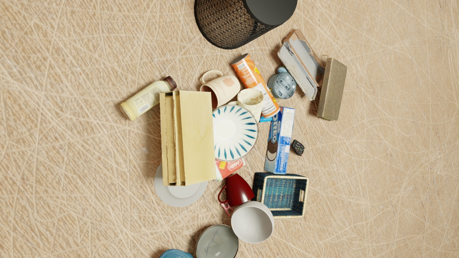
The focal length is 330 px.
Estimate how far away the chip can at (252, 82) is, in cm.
105.5
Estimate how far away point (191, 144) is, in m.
0.834
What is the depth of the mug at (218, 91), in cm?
99.2
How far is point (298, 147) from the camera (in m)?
1.147
